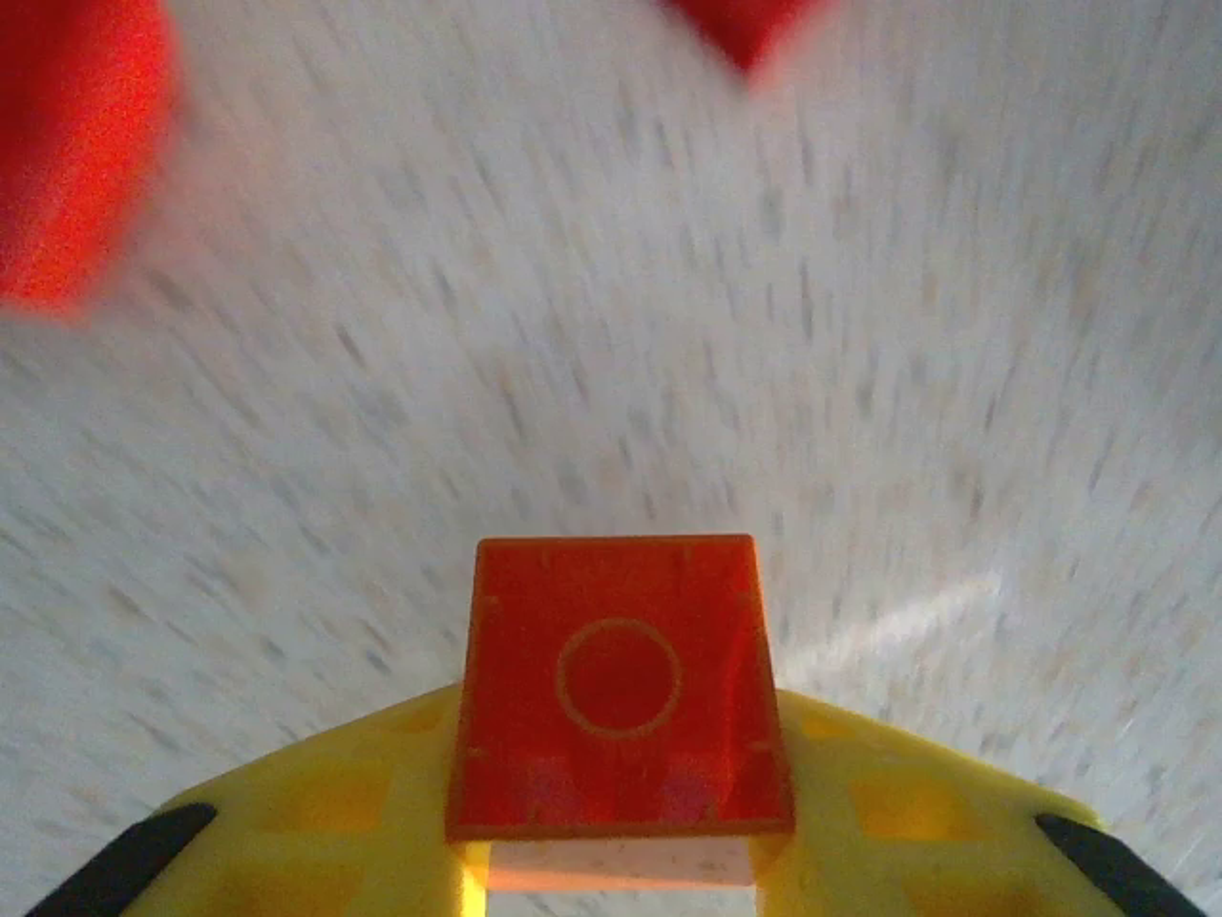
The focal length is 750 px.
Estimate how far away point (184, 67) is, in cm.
11.4
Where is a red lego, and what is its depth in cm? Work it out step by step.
Pixel: (621, 688)
Edges: (464, 690), (771, 685)
Apparent size = √((771 - 464)² + (690 - 685)²) = 307 px
Real size ≈ 3.2 cm
Depth = focal length × real size / apparent size = 750 × 3.2 / 307 = 7.8 cm
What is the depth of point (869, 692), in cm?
13.1
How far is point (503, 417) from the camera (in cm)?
12.2
